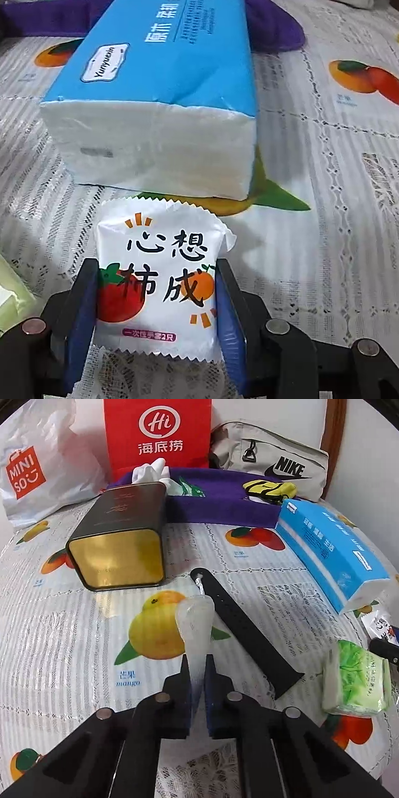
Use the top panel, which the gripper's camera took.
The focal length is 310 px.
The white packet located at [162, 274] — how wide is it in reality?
4.2 cm.
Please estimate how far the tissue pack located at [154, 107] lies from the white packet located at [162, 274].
6.1 cm.
